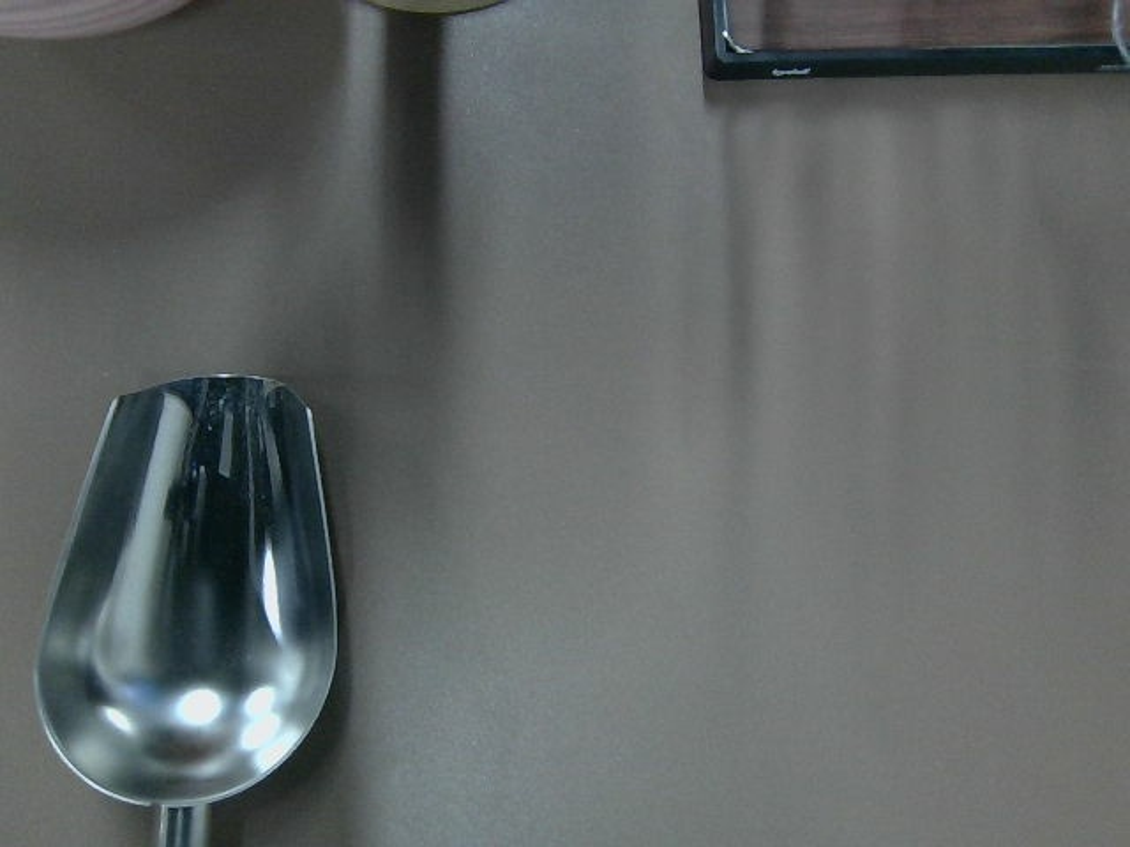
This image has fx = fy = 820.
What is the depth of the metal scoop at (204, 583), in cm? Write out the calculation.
Real size ≈ 14.7 cm
Edges: (151, 804), (254, 379)
Size in pixels = √((254 − 151)² + (804 − 379)²) = 437 px
Distance from the camera = focal length × real size ÷ size in pixels = 820 × 14.7 ÷ 437 = 27.6 cm
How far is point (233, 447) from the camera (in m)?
0.30
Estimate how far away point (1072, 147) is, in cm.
35.0
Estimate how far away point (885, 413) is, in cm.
34.0
